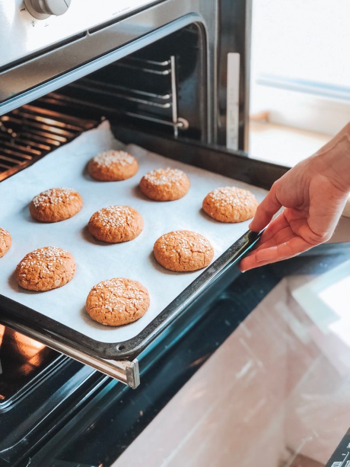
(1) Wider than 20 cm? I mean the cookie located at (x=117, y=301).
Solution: No.
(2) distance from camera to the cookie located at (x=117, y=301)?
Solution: Close to 832 mm.
